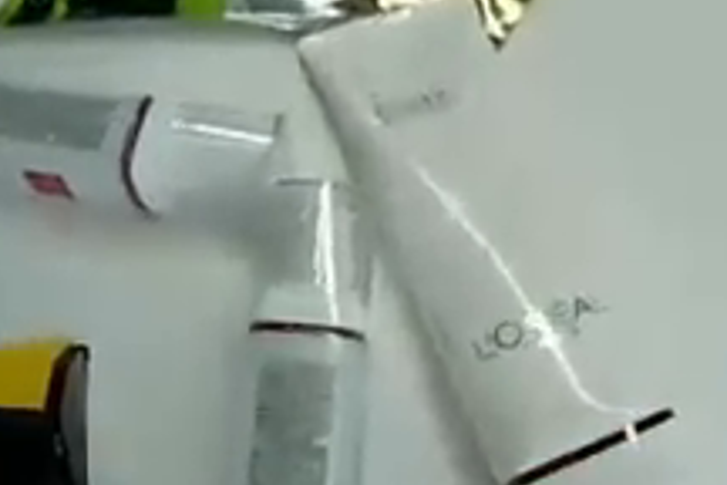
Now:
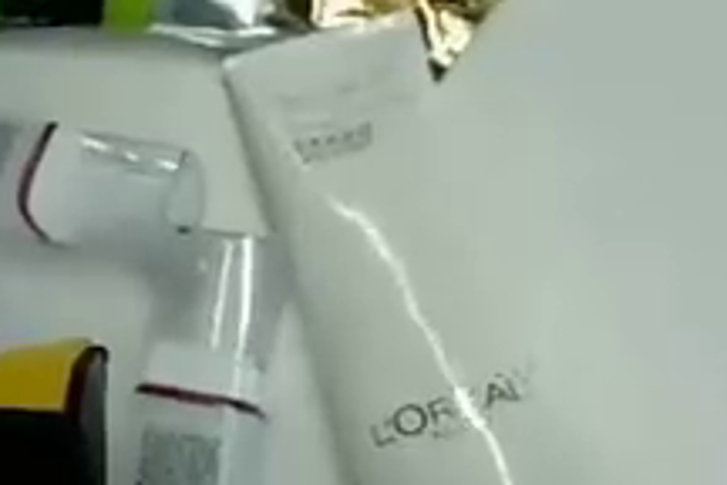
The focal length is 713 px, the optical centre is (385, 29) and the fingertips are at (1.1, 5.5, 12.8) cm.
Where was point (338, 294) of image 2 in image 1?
[428, 233]
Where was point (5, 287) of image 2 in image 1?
[97, 258]
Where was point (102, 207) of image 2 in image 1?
[200, 172]
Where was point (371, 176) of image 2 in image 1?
[452, 134]
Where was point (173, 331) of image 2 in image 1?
[282, 275]
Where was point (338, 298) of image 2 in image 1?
[428, 235]
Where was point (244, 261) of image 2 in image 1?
[340, 210]
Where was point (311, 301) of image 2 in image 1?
[403, 243]
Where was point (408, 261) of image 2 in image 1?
[489, 204]
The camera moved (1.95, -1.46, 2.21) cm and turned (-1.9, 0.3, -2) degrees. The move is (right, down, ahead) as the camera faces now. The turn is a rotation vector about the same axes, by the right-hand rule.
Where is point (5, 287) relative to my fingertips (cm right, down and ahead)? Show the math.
Same point in image 1: (97, 258)
Lens distortion: too large to triangulate
Estimated depth: about 17.5 cm
Right of the camera: about -11.0 cm
Down from the camera: about 7.4 cm
Offset = (right, down, depth) - fingertips = (-11.0, 7.4, 17.5) - (1.1, 5.5, 12.8) = (-12.1, 1.9, 4.7) cm
Between the fingers? no
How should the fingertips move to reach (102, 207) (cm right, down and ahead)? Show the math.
Same point in image 1: (200, 172)
Lens distortion: too large to triangulate
Estimated depth: about 16.4 cm
Right of the camera: about -7.1 cm
Down from the camera: about 4.4 cm
Offset = (right, down, depth) - fingertips = (-7.1, 4.4, 16.4) - (1.1, 5.5, 12.8) = (-8.2, -1.1, 3.6) cm
Between the fingers? no
